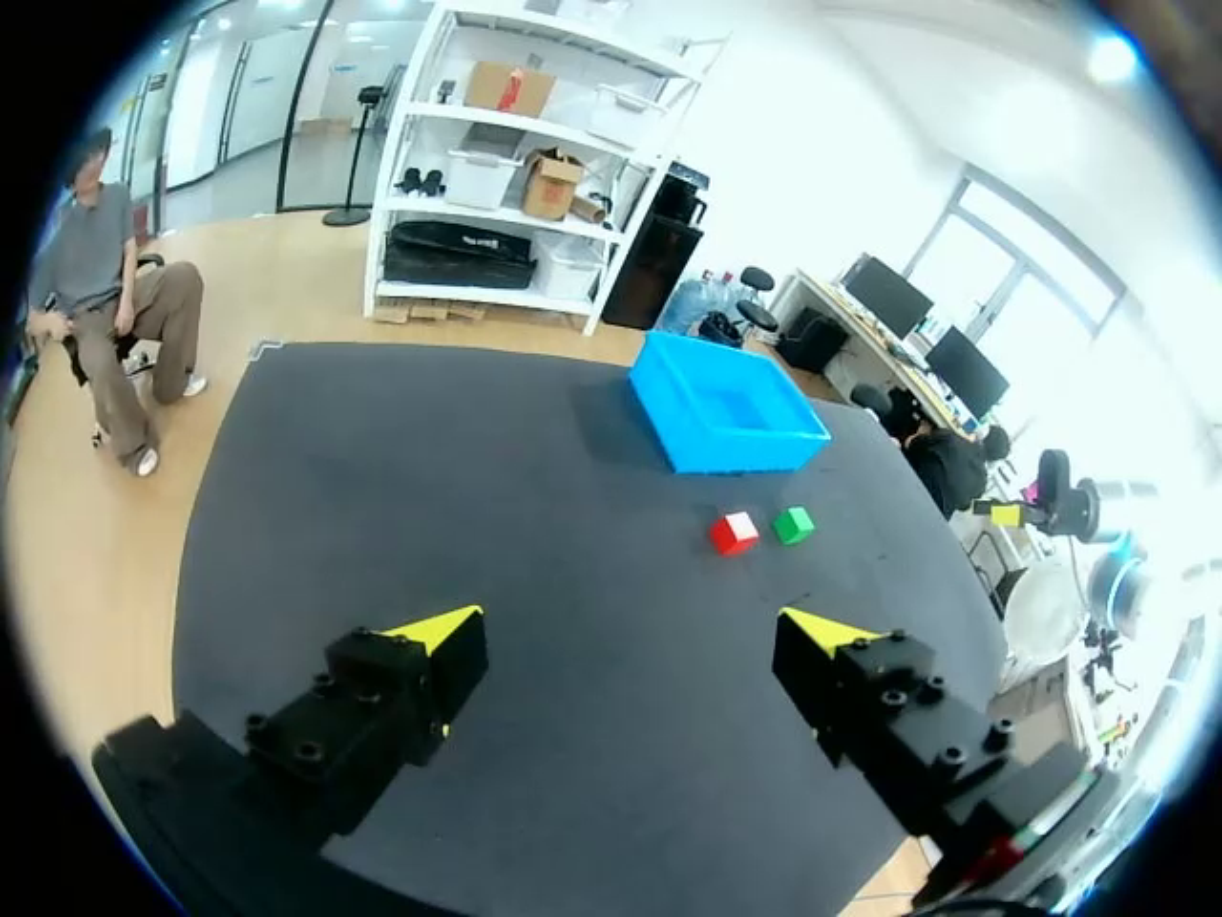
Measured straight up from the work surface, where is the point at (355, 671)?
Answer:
approximately 0.172 m
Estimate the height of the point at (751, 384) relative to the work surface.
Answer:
approximately 0.029 m
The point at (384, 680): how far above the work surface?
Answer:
approximately 0.175 m
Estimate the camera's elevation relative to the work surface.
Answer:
approximately 0.261 m
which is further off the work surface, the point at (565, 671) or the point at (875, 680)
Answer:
the point at (875, 680)
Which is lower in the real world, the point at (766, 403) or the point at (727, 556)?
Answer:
the point at (727, 556)
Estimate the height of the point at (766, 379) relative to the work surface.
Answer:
approximately 0.051 m
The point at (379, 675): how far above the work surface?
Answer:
approximately 0.175 m
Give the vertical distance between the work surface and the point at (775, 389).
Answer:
approximately 0.053 m
